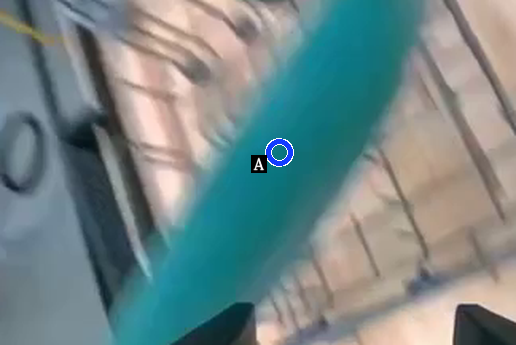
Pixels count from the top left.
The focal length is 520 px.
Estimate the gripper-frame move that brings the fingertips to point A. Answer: The arm brings its fingertips to point A by translating the gripper 2.1cm to the left, 2.7cm up and 5.3cm forward.
